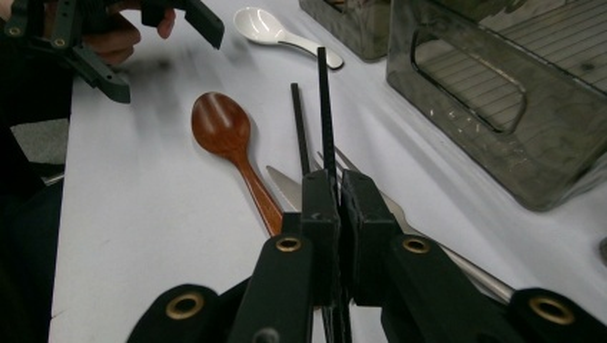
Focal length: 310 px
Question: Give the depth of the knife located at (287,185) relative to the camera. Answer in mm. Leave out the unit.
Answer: 198

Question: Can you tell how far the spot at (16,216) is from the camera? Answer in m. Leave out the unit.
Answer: 0.300

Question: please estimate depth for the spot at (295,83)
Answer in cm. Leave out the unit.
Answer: 26.5

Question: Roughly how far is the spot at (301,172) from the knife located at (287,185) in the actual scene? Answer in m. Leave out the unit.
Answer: 0.016

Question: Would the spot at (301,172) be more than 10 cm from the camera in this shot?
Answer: yes

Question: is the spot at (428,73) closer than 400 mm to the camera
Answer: yes

